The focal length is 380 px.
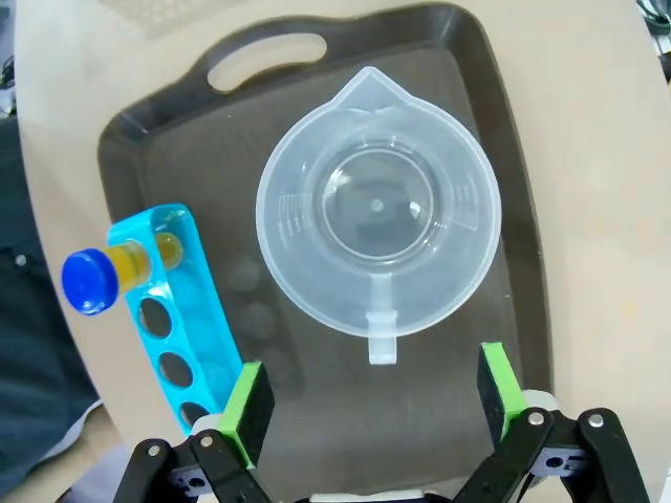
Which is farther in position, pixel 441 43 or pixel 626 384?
pixel 626 384

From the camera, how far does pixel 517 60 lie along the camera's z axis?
0.746ft

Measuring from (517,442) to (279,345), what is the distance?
0.726 ft

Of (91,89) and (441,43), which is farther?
(91,89)

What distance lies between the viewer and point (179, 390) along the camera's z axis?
23.4 centimetres

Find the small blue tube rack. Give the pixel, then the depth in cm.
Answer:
(179,304), 22.8 cm

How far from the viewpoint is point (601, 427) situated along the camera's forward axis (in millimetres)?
78

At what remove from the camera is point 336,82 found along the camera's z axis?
0.242 m

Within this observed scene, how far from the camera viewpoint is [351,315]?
161 mm

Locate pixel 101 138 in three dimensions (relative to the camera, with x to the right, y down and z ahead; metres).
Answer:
(-0.175, -0.088, 0.235)

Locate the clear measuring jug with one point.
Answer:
(377, 210)

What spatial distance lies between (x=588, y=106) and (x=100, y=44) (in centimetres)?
40.8

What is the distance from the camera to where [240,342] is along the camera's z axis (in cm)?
28.5

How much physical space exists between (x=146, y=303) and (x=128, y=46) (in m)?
0.215

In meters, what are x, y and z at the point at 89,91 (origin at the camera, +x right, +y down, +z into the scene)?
(-0.218, -0.146, 0.262)

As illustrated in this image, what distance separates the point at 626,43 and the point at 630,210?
0.463 ft

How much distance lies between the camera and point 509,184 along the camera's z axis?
0.750ft

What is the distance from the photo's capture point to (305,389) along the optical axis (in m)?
0.287
